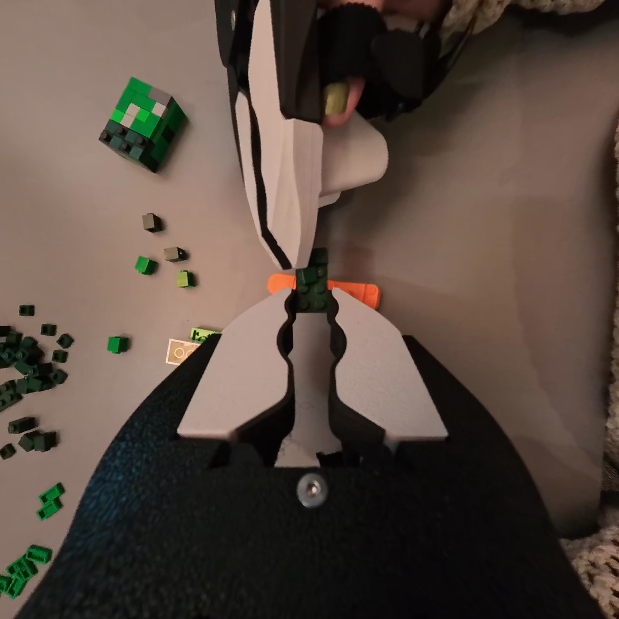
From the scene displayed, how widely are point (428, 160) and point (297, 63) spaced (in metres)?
0.125

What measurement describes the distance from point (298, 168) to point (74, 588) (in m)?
0.113

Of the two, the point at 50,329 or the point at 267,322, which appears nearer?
the point at 267,322

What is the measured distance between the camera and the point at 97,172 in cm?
19.1

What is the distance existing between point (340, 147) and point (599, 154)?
180 mm

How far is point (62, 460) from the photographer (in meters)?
0.187

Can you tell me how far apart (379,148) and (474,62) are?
0.131m

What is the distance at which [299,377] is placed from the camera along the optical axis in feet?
0.577

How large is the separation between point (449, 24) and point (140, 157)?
0.610ft

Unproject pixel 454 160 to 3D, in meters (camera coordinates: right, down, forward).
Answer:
(0.095, -0.098, 0.171)

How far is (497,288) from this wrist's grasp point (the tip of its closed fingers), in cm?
12.3

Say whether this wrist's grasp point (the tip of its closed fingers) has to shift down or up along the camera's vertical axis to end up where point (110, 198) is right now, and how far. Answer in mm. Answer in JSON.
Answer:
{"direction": "up", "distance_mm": 72}

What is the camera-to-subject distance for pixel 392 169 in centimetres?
17.4

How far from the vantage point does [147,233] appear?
0.187 metres

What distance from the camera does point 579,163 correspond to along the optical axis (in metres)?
0.164

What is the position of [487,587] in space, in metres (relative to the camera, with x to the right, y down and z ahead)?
(0.027, 0.042, 0.039)

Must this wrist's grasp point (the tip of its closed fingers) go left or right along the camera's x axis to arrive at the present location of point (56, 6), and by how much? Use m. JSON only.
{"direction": "left", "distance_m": 0.192}

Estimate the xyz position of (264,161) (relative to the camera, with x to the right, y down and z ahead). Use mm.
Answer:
(-18, -61, 107)

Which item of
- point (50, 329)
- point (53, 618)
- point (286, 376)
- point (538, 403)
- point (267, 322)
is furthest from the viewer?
point (50, 329)

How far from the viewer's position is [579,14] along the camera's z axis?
166mm

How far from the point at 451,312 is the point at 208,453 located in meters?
0.162

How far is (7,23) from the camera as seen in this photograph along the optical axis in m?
0.200

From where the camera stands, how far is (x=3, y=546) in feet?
0.620

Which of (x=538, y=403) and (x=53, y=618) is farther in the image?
(x=538, y=403)

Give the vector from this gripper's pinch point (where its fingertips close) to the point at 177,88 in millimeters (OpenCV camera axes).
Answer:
(-95, -151, 44)

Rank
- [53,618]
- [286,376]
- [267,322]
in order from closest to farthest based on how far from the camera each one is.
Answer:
[53,618]
[286,376]
[267,322]

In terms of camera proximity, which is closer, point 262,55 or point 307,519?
point 307,519
